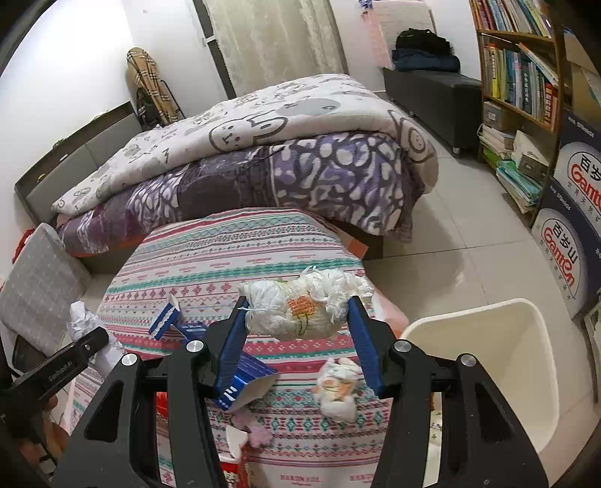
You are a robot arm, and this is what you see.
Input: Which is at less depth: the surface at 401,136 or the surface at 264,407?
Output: the surface at 264,407
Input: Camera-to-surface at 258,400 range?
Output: 8.8 inches
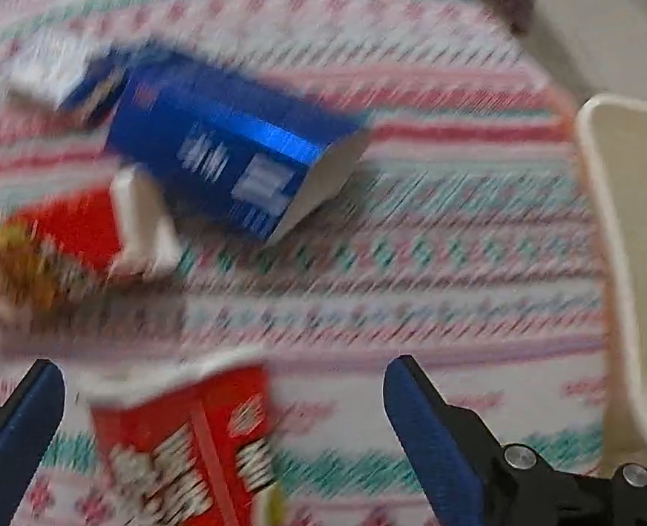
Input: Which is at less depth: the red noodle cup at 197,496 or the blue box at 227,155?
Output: the red noodle cup
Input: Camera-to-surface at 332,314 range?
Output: 7.6 inches
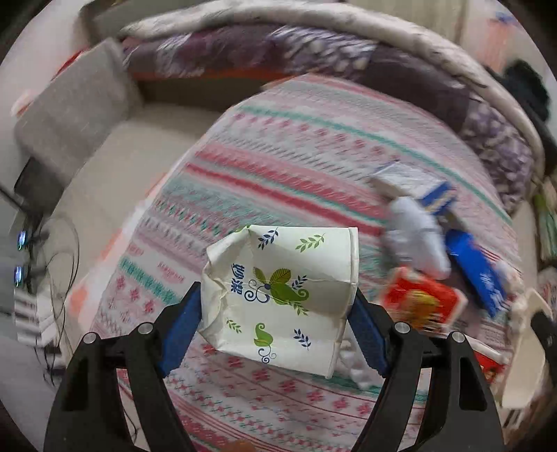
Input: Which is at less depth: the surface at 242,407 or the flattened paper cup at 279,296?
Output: the flattened paper cup at 279,296
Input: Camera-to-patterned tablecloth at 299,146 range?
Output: 11.3 inches
